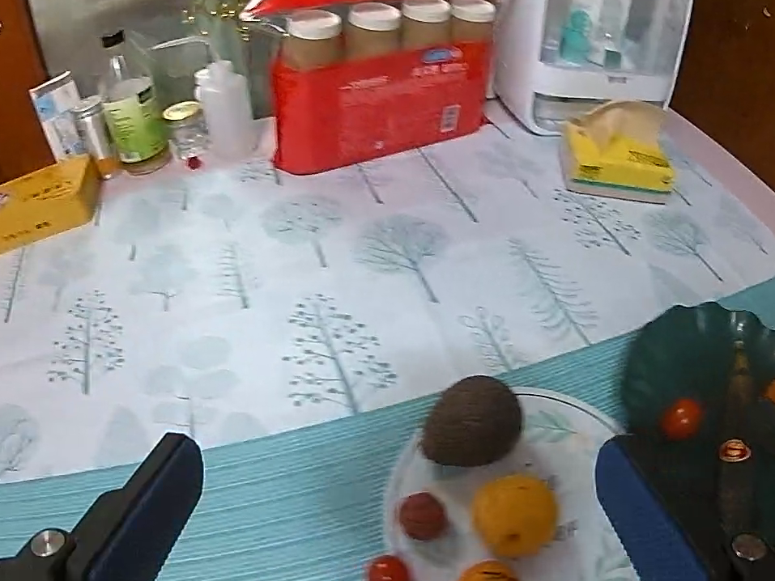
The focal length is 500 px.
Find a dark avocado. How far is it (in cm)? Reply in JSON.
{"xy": [471, 421], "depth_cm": 30.2}
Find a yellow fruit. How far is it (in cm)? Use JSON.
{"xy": [514, 515], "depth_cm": 26.5}
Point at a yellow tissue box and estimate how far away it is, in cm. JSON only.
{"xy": [619, 154], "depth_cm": 51.8}
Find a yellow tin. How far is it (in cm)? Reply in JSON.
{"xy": [36, 207], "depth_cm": 48.0}
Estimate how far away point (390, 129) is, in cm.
56.6
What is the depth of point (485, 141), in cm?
62.9
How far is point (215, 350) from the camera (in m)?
0.399
